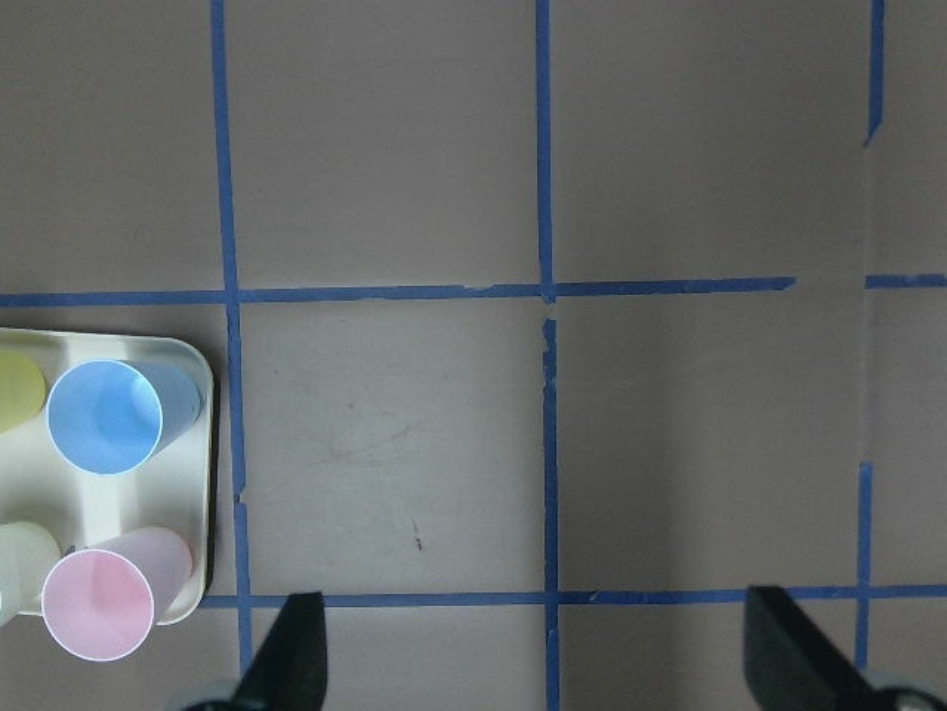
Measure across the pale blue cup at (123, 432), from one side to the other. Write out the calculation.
True span ~ 8.0 cm
Edges: (123, 362), (123, 473)
Span in the image = 473 - 362 = 111 px
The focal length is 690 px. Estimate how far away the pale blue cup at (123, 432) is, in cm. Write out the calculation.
Distance = focal length * true span / span in the image = 690 * 8.0 / 111 = 49.7 cm
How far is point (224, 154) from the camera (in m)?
0.514
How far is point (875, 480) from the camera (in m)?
0.528
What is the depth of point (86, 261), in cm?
52.2
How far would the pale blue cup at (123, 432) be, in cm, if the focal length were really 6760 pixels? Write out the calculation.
Distance = focal length * true span / span in the image = 6760 * 8.0 / 111 = 487.2 cm
